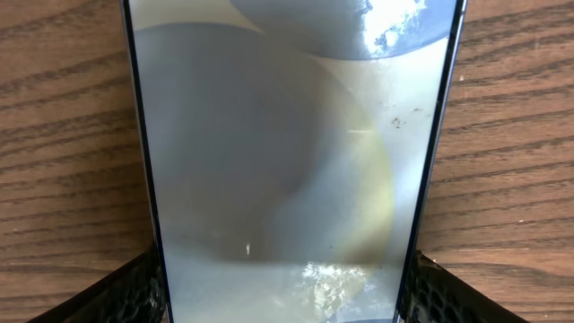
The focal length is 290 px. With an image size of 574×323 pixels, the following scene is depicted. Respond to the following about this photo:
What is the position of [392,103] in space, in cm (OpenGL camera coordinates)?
(2.6, 1.5, -7.3)

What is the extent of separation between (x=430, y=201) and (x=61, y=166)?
11.2 cm

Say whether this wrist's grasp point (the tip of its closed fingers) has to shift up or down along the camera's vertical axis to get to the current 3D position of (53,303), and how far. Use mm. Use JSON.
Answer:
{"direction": "down", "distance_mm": 18}

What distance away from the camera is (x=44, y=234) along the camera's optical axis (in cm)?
9.5

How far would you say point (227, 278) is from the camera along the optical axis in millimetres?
91

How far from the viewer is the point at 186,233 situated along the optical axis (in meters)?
0.086

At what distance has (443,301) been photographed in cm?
7.1

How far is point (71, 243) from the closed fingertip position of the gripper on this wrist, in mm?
71

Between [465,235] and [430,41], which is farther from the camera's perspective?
[465,235]

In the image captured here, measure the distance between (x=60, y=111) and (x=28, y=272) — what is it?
61 mm

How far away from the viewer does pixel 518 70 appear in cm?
7.5

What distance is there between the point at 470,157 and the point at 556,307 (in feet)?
0.226

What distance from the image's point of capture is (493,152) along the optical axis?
83mm

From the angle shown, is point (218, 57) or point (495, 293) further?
point (495, 293)

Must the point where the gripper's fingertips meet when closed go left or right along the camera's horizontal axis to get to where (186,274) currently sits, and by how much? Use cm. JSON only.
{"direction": "left", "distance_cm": 3.1}

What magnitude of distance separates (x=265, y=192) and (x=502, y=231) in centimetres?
7.6

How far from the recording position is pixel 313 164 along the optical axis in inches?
3.09

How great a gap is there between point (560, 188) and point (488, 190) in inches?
0.83

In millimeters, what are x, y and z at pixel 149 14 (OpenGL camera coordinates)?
(-32, 34, -66)

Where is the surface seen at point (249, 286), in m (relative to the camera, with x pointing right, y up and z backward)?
(-0.012, -0.039, -0.092)

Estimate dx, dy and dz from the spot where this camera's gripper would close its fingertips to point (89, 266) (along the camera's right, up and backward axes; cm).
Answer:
(-6.7, -0.2, -0.3)

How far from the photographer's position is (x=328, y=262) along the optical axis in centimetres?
8.9

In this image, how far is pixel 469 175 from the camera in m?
0.085

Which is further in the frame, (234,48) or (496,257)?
(496,257)

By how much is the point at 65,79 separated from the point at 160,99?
0.029 metres
